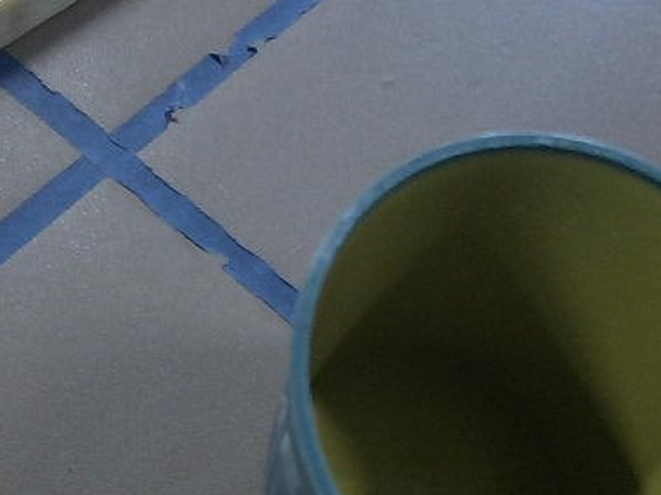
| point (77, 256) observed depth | 0.220m |
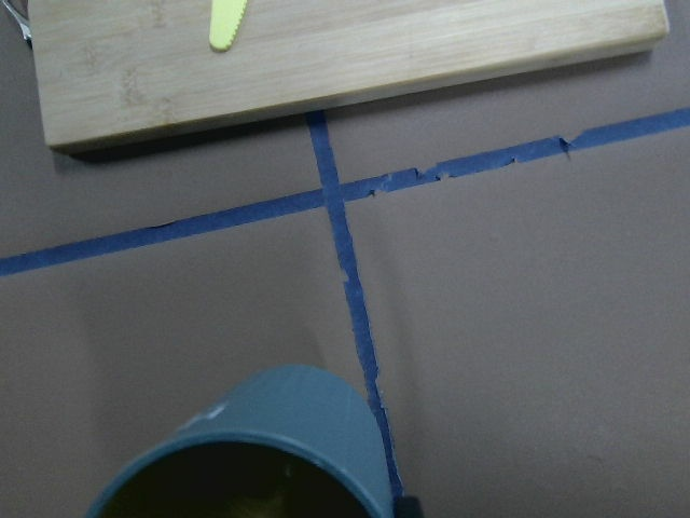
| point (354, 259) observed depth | 0.269m |
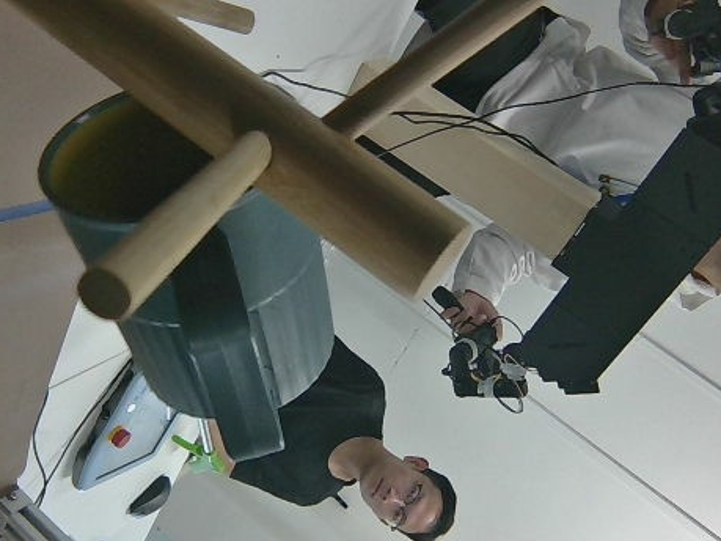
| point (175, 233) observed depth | 0.128m |
